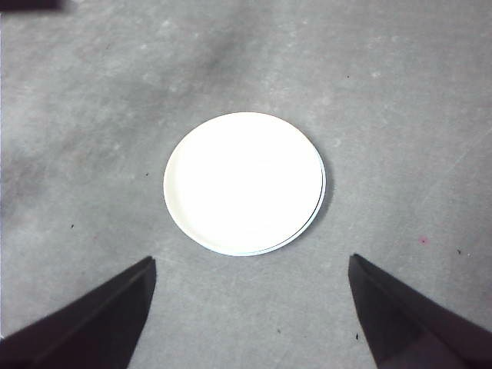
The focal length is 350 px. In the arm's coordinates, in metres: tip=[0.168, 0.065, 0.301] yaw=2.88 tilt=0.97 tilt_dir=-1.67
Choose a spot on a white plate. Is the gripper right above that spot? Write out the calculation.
White plate: at (241, 182)
Going straight down, the gripper lands at: (309, 362)
Gap right in the picture ≈ -0.073 m
Gap up in the picture ≈ 0.214 m
Picture right, in the arm's axes = (cos(yaw), sin(yaw)) = (cos(2.88), sin(2.88)) = (-0.966, 0.259)
Picture up, in the arm's axes = (-sin(yaw), cos(yaw)) = (-0.259, -0.966)
Move = gap right * picture right + gap up * picture up = -0.073 * (-0.966, 0.259) + 0.214 * (-0.259, -0.966) = (0.015, -0.226) m
Goal = tip + move = (0.168, 0.065) + (0.015, -0.226) = (0.183, -0.161) m
Distance to move = sqrt(0.015^2 + (-0.226)^2) = 0.226 m
Lined up (within 0.02 m)? 0.226 >= 0.02, so no
